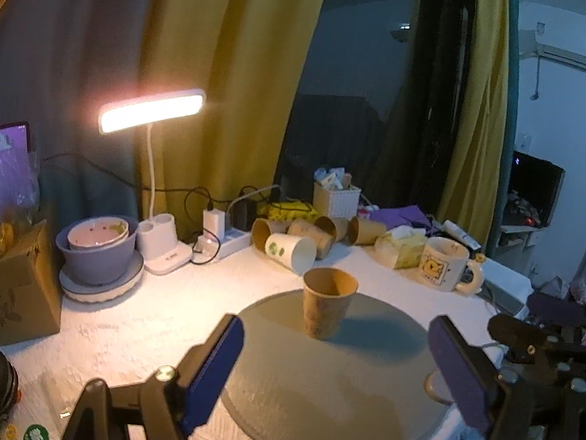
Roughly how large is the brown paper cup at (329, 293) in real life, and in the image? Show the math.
Real size ≈ 9.5 cm
Edges: (329, 336), (330, 268)
Apparent size = √((330 − 329)² + (336 − 268)²) = 68 px
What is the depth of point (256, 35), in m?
0.41
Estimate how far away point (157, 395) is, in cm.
6.4
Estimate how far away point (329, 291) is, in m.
0.39
